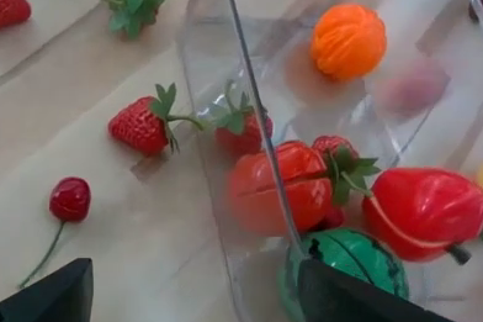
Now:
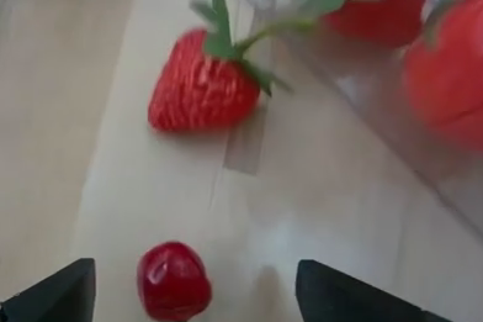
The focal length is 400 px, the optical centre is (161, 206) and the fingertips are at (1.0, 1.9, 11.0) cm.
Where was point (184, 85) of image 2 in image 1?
[132, 116]
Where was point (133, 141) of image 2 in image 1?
[94, 130]
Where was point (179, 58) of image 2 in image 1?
[138, 104]
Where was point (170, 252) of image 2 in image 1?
[78, 183]
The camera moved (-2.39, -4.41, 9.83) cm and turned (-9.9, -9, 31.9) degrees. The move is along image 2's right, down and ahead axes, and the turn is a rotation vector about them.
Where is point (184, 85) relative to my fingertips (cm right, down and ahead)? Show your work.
Match in image 1: (132, 116)
Lens distortion: small
Without the rotation = (132, 116) rotated by (9.9, 9, -31.9) degrees = (128, 58)
Shift in x = 128 − 184 = -56 px
Pixels from centre = 128 − 161 = -33 px
Depth = (focal length × move right − pixels from centre × move ahead) ÷ shift = (400 × (-2.39) − (-33) × 9.83) ÷ (-56) = (-956 − (-324.39)) ÷ (-56) = -631.61 ÷ (-56) = 11.3 cm
Right of the camera = (x − centre x) × depth ÷ focal length = (184 − 161) × 11.3 ÷ 400 = 0.6 cm
Down from the camera = (y − centre y) × depth ÷ focal length = (85 − 206) × 11.3 ÷ 400 = -3.4 cm
From the fingertips = (right, down, depth) − fingertips = (0.6, -3.4, 11.3) − (1.0, 1.9, 11.0) = (-0.4, -5.3, 0.3) cm
Would closing now pinch that exact spot? no
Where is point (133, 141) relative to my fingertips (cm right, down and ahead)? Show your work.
Match in image 1: (94, 130)
Lens distortion: small
Without the rotation = (94, 130) rotated by (9.9, 9, -31.9) degrees = (104, 93)
Shift in y = 93 − 141 = -48 px
Pixels from centre = 93 − 206 = -113 px
Depth = (focal length × move down − pixels from centre × move ahead) ÷ shift = (400 × (-4.41) − (-113) × 9.83) ÷ (-48) = (-1764 − (-1110.79)) ÷ (-48) = -653.21 ÷ (-48) = 13.6 cm
Right of the camera = (x − centre x) × depth ÷ focal length = (133 − 161) × 13.6 ÷ 400 = -1.0 cm
Down from the camera = (y − centre y) × depth ÷ focal length = (141 − 206) × 13.6 ÷ 400 = -2.2 cm
From the fingertips = (right, down, depth) − fingertips = (-1.0, -2.2, 13.6) − (1.0, 1.9, 11.0) = (-2.0, -4.1, 2.6) cm
Would closing now pinch that exact spot? no
